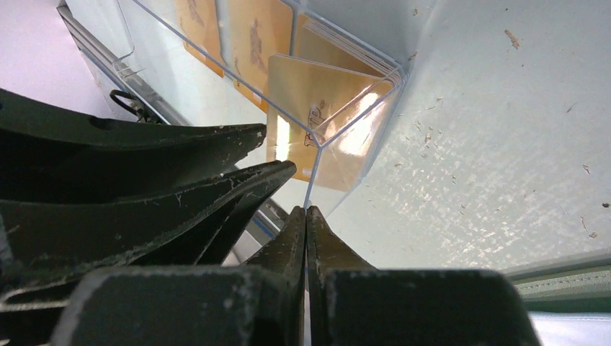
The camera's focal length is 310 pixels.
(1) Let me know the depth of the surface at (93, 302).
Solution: 3.2 centimetres
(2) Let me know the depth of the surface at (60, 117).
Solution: 10.4 centimetres
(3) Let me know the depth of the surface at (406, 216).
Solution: 19.5 centimetres
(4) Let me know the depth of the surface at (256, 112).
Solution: 24.9 centimetres
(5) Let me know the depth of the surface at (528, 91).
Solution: 10.8 centimetres
